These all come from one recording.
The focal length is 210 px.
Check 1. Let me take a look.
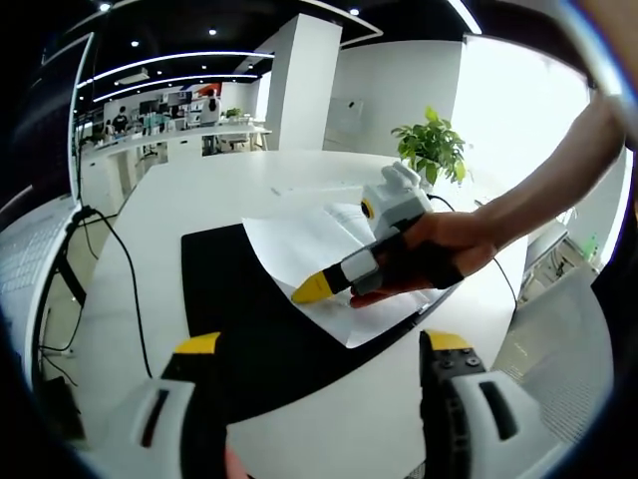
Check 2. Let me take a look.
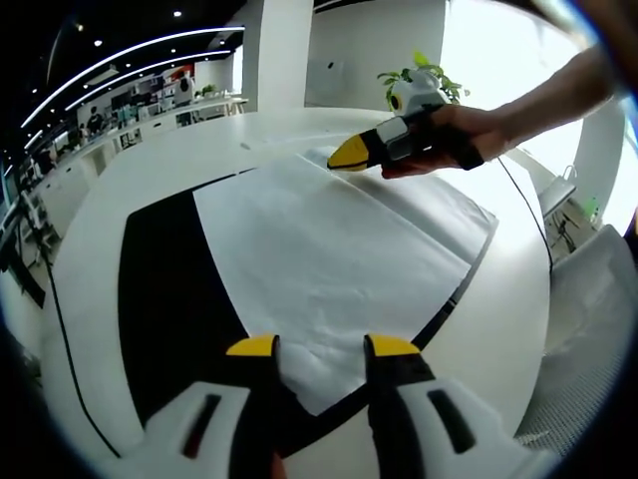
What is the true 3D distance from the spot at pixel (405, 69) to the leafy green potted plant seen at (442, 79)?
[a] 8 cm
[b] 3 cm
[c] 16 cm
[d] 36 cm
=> c
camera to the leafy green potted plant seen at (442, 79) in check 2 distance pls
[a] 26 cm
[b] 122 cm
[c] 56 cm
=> c
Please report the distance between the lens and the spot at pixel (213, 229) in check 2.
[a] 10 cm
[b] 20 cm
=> b
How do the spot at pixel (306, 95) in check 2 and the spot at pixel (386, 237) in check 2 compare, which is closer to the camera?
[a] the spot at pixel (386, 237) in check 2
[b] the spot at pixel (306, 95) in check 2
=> a
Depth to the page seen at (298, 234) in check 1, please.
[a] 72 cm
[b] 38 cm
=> b
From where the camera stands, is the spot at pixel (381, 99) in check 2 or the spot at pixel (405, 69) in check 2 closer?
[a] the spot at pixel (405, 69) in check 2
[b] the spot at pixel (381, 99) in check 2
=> a
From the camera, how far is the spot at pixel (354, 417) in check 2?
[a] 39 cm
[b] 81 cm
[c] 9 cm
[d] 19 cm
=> c
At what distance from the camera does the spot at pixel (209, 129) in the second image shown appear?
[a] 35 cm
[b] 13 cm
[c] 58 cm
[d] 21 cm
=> c
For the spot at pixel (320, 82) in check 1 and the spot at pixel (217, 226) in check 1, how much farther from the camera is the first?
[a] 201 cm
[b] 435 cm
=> a
